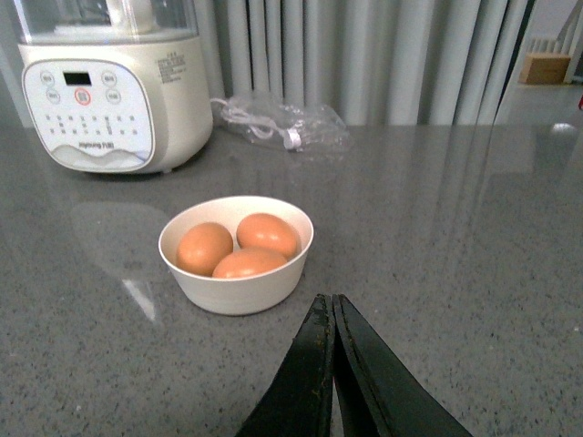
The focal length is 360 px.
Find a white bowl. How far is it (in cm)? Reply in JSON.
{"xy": [240, 296], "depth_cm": 24.3}
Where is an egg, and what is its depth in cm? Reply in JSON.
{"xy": [250, 261], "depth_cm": 25.2}
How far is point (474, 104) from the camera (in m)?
0.683
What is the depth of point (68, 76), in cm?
39.4
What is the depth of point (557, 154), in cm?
54.6
